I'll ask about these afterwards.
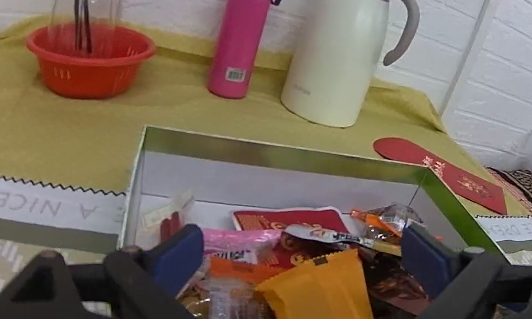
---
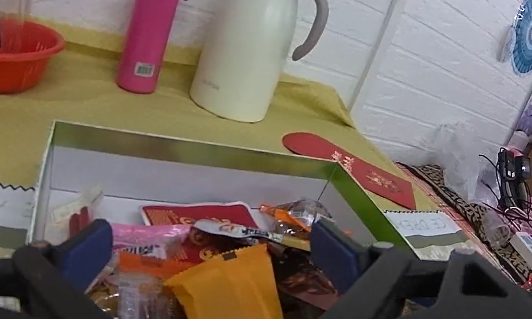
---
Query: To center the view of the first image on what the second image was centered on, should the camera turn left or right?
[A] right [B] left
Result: [A]
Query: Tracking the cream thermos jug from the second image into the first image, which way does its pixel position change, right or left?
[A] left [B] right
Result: [B]
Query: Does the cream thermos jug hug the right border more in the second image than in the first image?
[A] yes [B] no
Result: [B]
